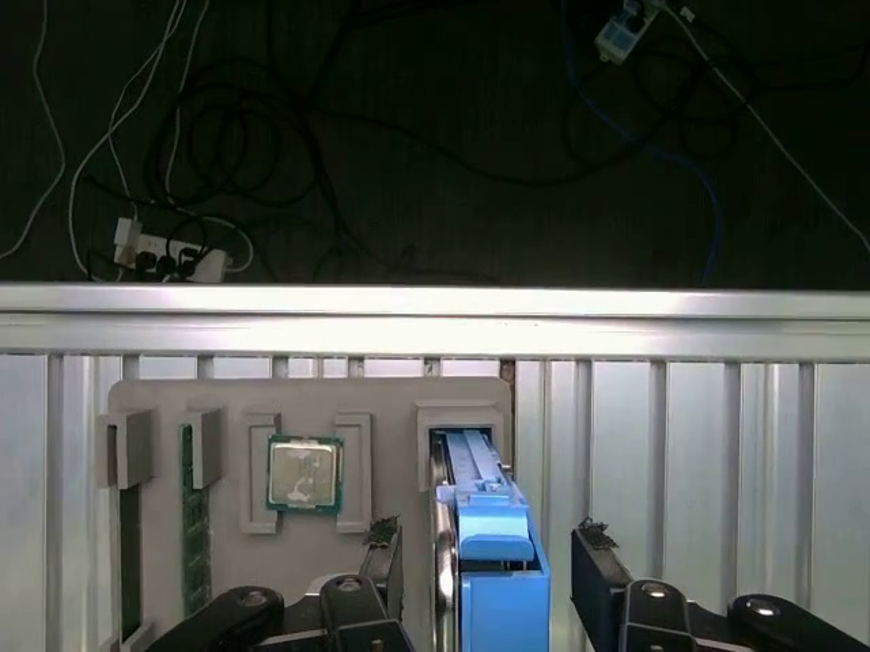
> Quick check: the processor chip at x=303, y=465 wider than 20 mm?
yes
